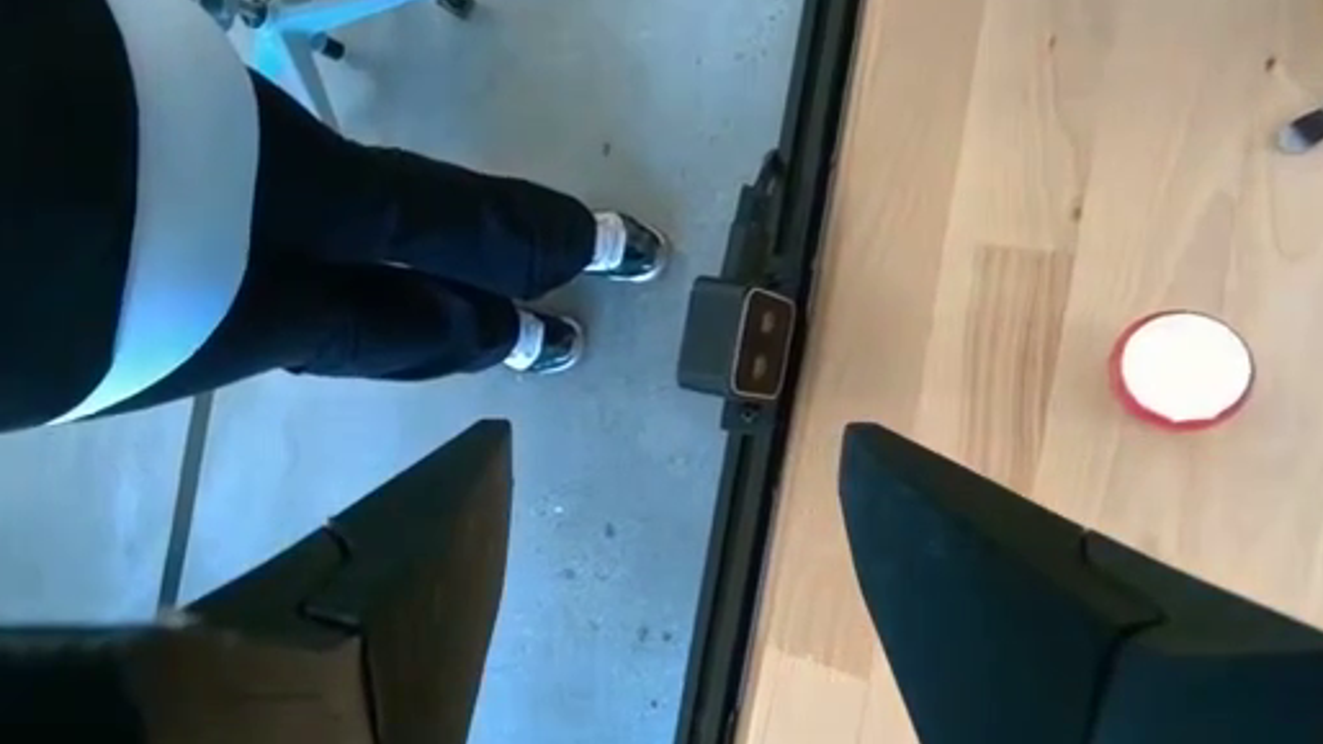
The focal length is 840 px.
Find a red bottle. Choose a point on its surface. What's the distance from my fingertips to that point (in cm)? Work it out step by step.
Where the fingertips would meet: pixel (687, 458), depth ≈ 10.9 cm
Red bottle: pixel (1182, 369), depth ≈ 20.9 cm
Forward = object depth − fingertip depth = 20.9 − 10.9 = 10.0 cm
Right of the fingertips ≈ 13.5 cm
Down from the fingertips ≈ -0.5 cm
Total distance = √(forward² + right² + down²) = √(10.0² + 13.5² + (-0.5)²) = 16.8 cm
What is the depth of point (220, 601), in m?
0.062
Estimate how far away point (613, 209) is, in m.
1.408
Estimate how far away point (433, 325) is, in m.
1.125
